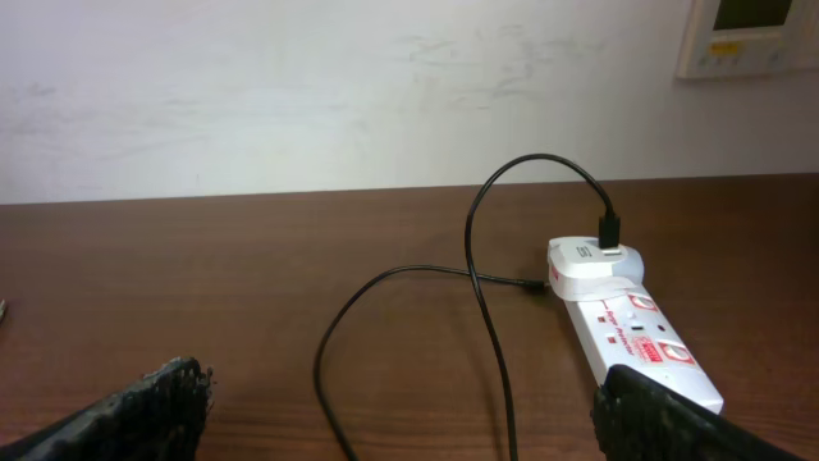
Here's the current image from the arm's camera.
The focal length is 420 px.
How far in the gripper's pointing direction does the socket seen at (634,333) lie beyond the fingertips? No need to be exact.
about 17 cm
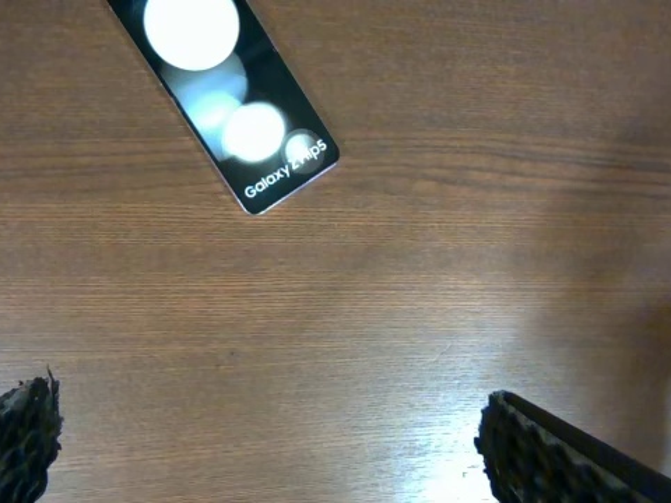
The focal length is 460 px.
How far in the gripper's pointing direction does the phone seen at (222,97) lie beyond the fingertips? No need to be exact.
about 22 cm
